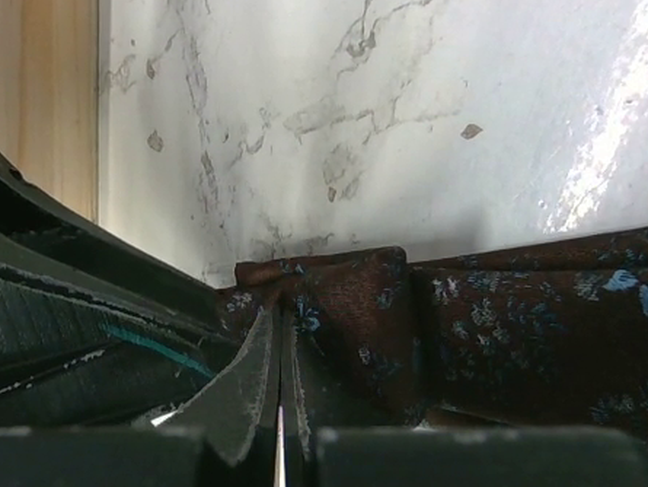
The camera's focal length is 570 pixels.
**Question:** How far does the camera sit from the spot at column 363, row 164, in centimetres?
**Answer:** About 13.5cm.

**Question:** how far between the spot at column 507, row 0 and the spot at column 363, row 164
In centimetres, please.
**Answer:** 4.7cm or so.

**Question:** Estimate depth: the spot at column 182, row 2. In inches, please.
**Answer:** Estimated at 6.8in.

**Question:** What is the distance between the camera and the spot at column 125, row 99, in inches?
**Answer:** About 8.4in.

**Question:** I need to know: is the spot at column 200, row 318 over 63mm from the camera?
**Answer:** Yes.

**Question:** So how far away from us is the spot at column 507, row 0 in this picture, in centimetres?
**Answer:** Its depth is about 10.2cm.

